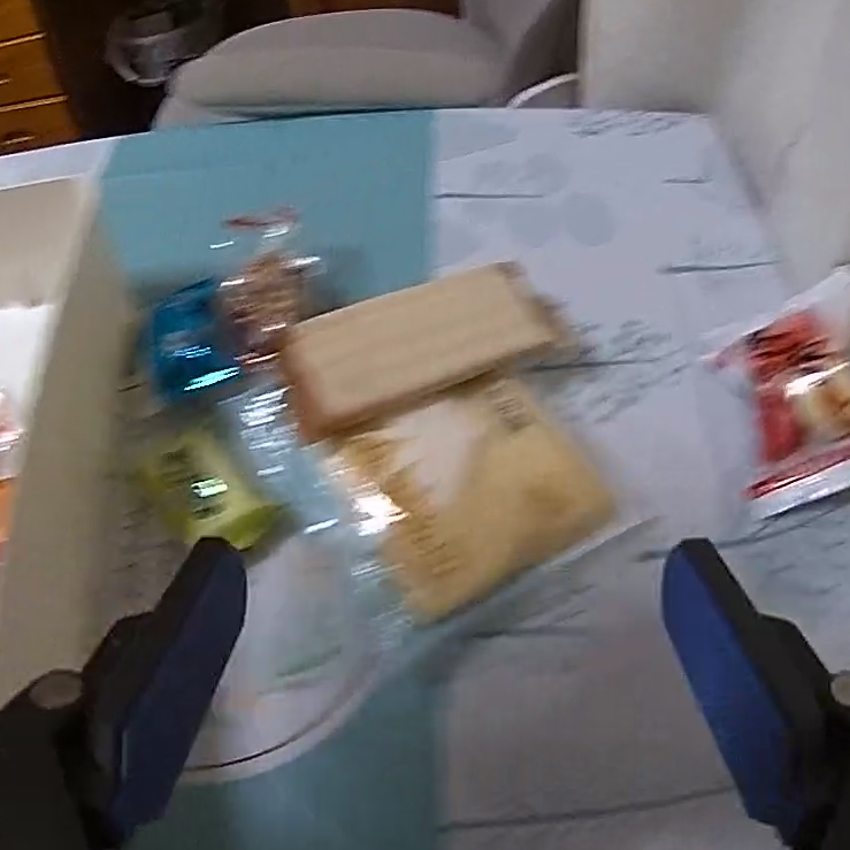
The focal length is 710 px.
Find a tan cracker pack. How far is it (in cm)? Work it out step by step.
Pixel: (418, 335)
Edge pixels: (293, 388), (544, 295)
Apparent size = √((544 - 293)² + (388 - 295)²) = 268 px
True size ≈ 12.5 cm
Depth = focal length · true size / apparent size = 710 · 12.5 / 268 = 33.1 cm
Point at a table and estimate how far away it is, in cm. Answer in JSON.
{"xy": [567, 778], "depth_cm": 24.3}
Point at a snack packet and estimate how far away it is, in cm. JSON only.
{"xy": [498, 490], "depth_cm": 28.4}
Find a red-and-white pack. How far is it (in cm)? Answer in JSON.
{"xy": [820, 404], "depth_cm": 28.1}
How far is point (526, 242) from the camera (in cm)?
39.8
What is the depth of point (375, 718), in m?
0.256
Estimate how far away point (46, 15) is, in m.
1.069
